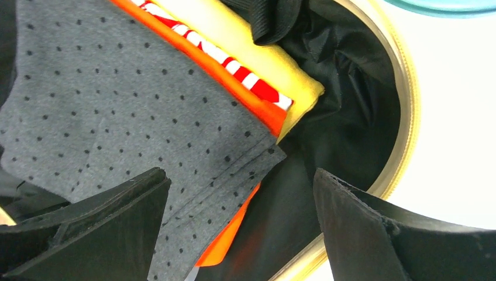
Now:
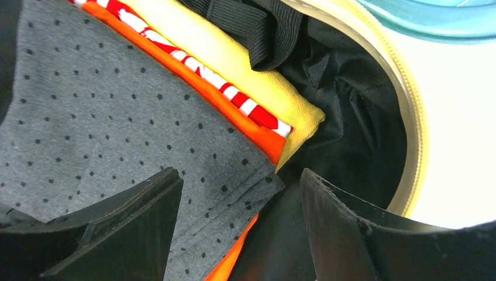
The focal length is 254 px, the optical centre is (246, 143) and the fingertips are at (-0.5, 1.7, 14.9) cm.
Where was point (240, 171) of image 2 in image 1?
[243, 142]
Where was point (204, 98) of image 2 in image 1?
[207, 72]
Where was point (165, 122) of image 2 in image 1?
[170, 97]
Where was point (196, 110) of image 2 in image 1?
[200, 84]
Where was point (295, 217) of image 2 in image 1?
[296, 185]
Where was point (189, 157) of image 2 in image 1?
[194, 130]
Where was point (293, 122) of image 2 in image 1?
[293, 95]
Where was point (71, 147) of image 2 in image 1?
[77, 123]
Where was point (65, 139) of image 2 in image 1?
[71, 115]
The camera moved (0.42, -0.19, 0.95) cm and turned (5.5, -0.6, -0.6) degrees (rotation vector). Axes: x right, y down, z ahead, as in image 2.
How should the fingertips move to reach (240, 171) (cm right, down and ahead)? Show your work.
Same point in image 1: (243, 142)
Lens distortion: small
With the camera's turn undone = (243, 142) rotated by (-5.5, 0.6, 0.6) degrees = (246, 166)
Disparity in x = 246 - 240 = 6 px, too small to triangulate
Estimated depth ≈ 16.3 cm
Right of the camera = (x - centre x) * depth / focal length = (240 - 246) * 16.3 / 254 = -0.4 cm
Down from the camera = (y - centre y) * depth / focal length = (171 - 143) * 16.3 / 254 = 1.8 cm
Offset = (right, down, depth) - fingertips = (-0.4, 1.8, 16.3) - (-0.5, 1.7, 14.9) = (0.1, 0.1, 1.4) cm
Between the fingers? maybe
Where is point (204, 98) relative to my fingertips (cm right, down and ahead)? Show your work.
Same point in image 1: (207, 72)
Lens distortion: small
With the camera's turn undone = (207, 72) rotated by (-5.5, 0.6, 0.6) degrees = (211, 97)
Disparity in x = 211 - 204 = 7 px, too small to triangulate
Estimated depth ≈ 18.8 cm
Right of the camera = (x - centre x) * depth / focal length = (204 - 246) * 18.8 / 254 = -3.1 cm
Down from the camera = (y - centre y) * depth / focal length = (98 - 143) * 18.8 / 254 = -3.3 cm
Offset = (right, down, depth) - fingertips = (-3.1, -3.3, 18.8) - (-0.5, 1.7, 14.9) = (-2.6, -5.0, 3.9) cm
Between the fingers? no
